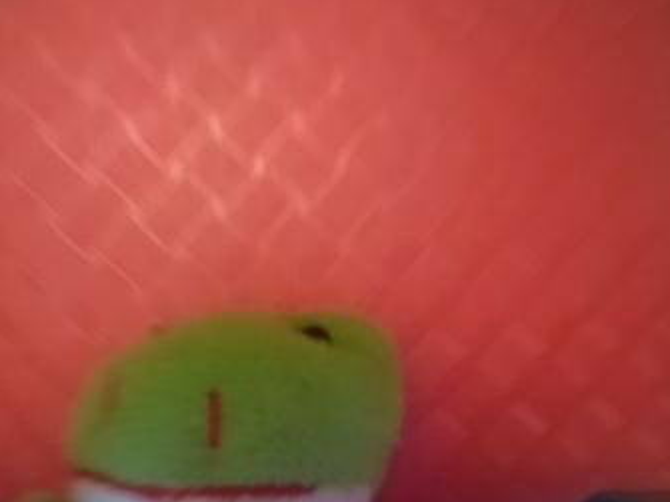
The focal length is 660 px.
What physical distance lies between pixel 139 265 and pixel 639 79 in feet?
0.295

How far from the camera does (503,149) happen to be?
11.2cm

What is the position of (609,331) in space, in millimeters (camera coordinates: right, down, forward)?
(47, 13, 113)

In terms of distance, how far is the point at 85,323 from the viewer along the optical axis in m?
0.103

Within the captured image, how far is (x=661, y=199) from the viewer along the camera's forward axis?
116mm

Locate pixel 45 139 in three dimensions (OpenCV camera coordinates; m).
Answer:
(-0.046, -0.018, 0.104)

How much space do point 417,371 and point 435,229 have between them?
2.3cm

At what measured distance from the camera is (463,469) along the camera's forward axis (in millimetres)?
109

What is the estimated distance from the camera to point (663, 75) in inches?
4.64

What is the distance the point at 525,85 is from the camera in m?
0.114

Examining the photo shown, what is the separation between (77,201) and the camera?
4.10 inches

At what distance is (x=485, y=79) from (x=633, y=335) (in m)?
0.050

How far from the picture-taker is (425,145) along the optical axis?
0.111m

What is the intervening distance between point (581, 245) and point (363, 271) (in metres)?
0.037

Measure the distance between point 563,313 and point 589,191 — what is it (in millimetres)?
21

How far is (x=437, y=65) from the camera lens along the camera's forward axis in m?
0.112

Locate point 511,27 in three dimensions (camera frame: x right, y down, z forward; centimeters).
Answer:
(2.9, -3.7, 11.4)

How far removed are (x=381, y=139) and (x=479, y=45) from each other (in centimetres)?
2.3
